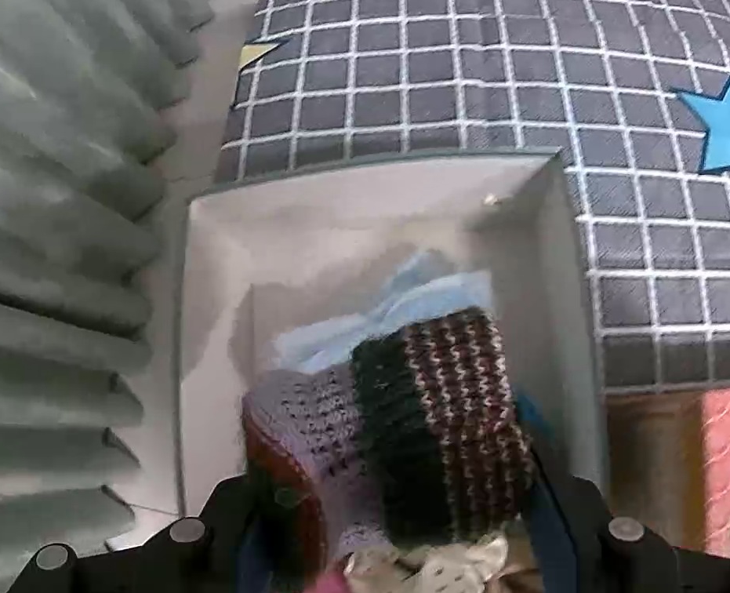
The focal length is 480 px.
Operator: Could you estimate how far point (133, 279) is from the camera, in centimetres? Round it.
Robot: approximately 99 centimetres
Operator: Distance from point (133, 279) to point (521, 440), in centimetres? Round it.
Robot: approximately 105 centimetres
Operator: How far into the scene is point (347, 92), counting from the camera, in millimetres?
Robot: approximately 355 millimetres
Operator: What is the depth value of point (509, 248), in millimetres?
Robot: approximately 299 millimetres
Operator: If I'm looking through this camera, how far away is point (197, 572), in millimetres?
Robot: approximately 66 millimetres
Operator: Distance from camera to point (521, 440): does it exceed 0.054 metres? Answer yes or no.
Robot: yes
